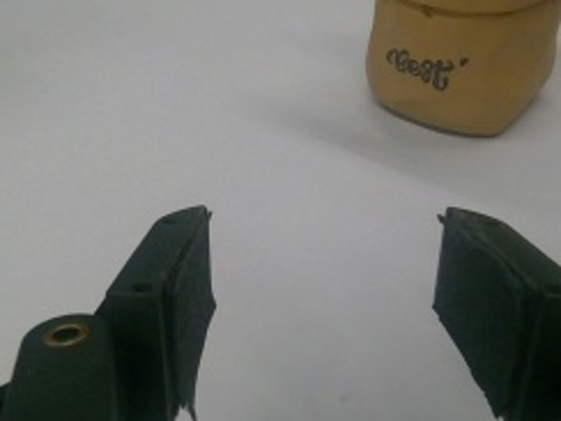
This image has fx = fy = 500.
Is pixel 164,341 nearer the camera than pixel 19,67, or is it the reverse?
Pixel 164,341.
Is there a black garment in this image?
No.
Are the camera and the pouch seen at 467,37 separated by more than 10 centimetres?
Yes.
